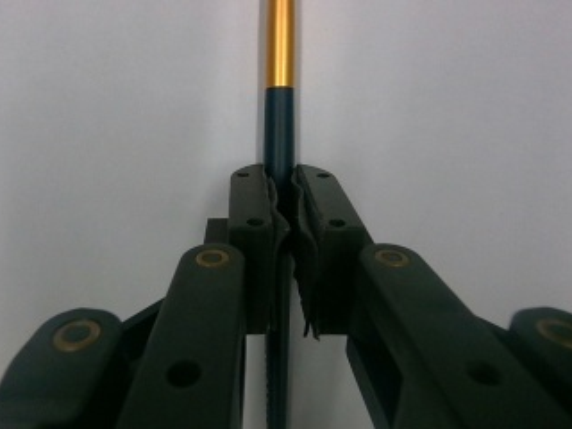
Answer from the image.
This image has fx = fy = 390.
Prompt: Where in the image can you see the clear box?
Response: not in the image

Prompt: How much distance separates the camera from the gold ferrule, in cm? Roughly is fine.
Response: around 10 cm

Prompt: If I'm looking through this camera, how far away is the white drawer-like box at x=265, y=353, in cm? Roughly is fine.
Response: no white drawer-like box visible

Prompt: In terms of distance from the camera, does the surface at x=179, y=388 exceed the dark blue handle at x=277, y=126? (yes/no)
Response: no

